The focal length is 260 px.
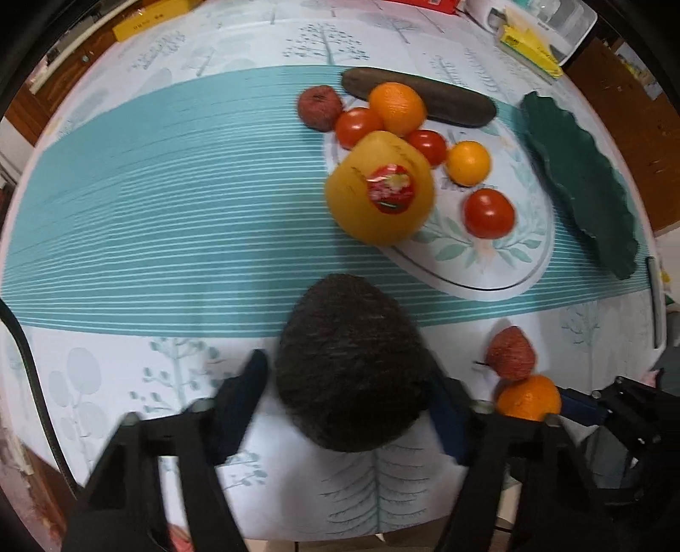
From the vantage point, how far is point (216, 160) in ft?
0.467

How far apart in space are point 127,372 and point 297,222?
0.450 feet

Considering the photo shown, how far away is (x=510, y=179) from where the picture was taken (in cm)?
16.7

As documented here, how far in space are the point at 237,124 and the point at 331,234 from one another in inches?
4.36

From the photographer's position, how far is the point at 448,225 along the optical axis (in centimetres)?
15.0

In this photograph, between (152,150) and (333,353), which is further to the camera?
(152,150)

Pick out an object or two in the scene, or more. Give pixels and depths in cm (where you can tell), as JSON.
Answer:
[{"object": "yellow packet", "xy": [531, 47]}, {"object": "dark avocado", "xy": [351, 361], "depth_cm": 7.1}]

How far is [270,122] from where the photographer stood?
152 millimetres

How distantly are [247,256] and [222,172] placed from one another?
0.062 metres

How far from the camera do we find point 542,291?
0.496ft

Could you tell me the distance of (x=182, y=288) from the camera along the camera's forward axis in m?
0.126

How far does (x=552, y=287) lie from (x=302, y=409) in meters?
0.198

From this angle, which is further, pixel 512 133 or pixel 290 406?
pixel 512 133

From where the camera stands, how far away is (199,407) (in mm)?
70

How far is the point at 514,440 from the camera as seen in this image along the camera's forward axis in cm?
5.6

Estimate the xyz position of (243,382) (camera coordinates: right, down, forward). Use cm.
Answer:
(-3.4, 3.4, 8.6)

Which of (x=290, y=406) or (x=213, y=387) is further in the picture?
(x=213, y=387)

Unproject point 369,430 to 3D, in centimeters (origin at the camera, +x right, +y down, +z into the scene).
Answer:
(1.0, 4.6, 7.4)
